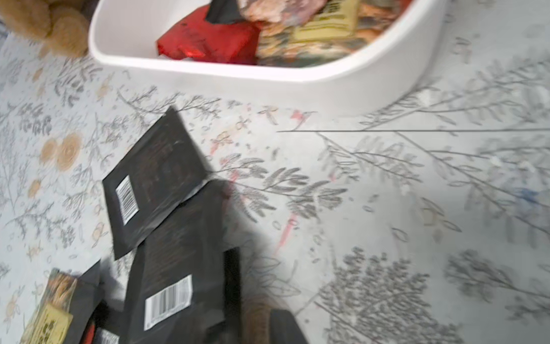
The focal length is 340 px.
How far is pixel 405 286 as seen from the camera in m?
0.17

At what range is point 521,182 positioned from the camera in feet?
0.52

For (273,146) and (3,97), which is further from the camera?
(3,97)

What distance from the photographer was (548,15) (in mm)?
169

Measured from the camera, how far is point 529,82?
0.17m

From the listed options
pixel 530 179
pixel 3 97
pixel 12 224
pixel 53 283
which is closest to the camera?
pixel 530 179

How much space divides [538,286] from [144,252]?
0.660 feet

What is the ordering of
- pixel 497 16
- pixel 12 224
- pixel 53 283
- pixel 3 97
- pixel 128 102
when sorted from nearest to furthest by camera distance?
pixel 497 16 → pixel 53 283 → pixel 128 102 → pixel 12 224 → pixel 3 97

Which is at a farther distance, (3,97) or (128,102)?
(3,97)

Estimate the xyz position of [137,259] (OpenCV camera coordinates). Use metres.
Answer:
(-0.094, 0.054, 0.224)

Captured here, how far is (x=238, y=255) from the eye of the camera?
0.18 m

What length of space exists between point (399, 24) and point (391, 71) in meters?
0.02

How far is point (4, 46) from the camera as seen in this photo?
19.83 inches

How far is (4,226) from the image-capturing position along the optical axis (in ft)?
1.10

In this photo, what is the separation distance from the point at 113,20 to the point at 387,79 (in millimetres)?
217

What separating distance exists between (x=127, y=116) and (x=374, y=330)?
0.25 meters

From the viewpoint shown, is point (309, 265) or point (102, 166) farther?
point (102, 166)

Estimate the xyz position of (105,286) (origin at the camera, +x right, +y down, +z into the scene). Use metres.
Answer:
(-0.126, 0.077, 0.244)

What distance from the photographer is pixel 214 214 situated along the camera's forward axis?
200mm

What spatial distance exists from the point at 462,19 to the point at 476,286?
123 millimetres

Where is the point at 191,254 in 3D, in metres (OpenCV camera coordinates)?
(-0.048, 0.043, 0.192)

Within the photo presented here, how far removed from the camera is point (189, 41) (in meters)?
0.21

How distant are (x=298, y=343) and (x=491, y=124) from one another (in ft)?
0.45
